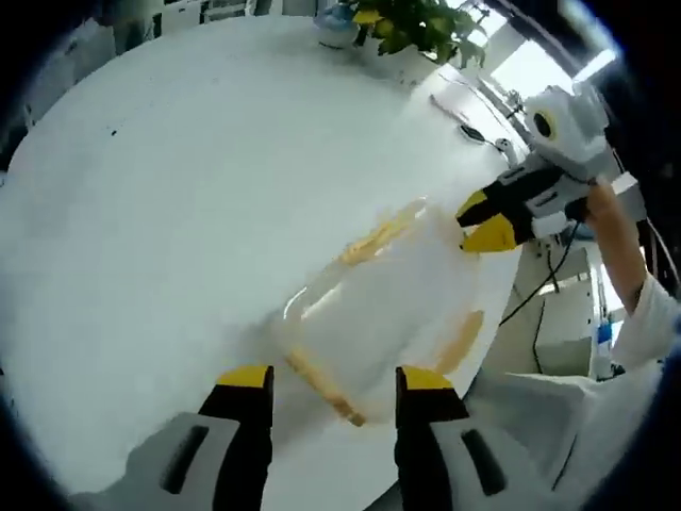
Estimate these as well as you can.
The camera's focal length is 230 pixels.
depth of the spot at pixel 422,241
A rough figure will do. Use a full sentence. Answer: Seen from the camera, the spot at pixel 422,241 lies at a depth of 262 millimeters.
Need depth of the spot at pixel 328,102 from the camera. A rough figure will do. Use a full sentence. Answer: The spot at pixel 328,102 appears at a camera distance of 296 millimeters.
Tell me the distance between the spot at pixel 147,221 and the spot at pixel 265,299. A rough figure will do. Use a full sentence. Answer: The spot at pixel 265,299 lies at a distance from the spot at pixel 147,221 of about 150 millimeters.
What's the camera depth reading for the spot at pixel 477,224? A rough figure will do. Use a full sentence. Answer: Looking through the camera, the spot at pixel 477,224 is about 183 millimeters away.
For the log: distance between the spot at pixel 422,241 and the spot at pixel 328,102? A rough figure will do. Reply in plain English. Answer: Straight-line distance, the spot at pixel 422,241 to the spot at pixel 328,102: 263 millimeters.
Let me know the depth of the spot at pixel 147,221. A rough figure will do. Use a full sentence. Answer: The distance from the camera to the spot at pixel 147,221 is 163 millimeters.
